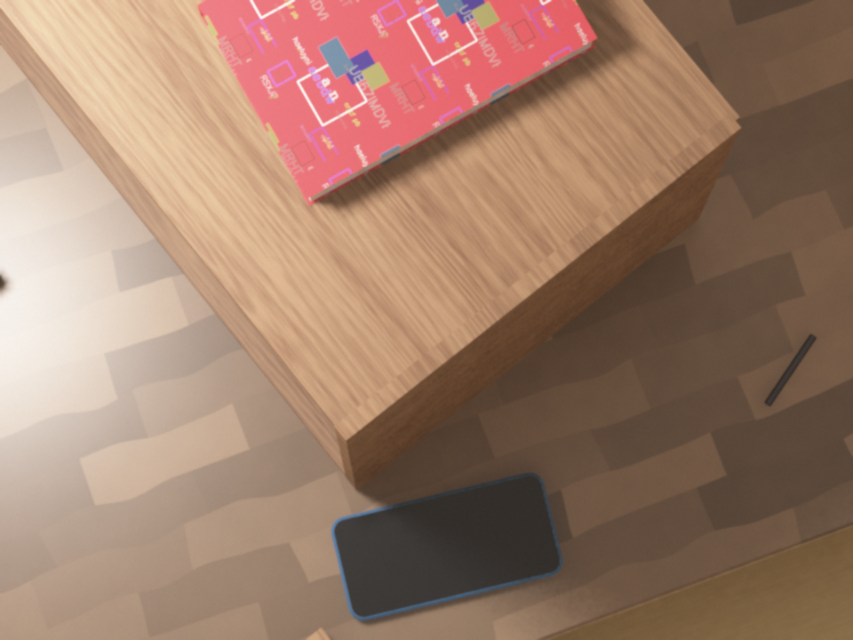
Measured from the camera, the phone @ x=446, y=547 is 2.08 m away.
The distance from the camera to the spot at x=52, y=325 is 2.11 m.
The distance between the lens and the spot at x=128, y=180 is 2.11 m.
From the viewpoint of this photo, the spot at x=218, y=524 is 2.09 m away.
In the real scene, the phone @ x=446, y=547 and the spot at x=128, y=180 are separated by 0.33 m, point to point.
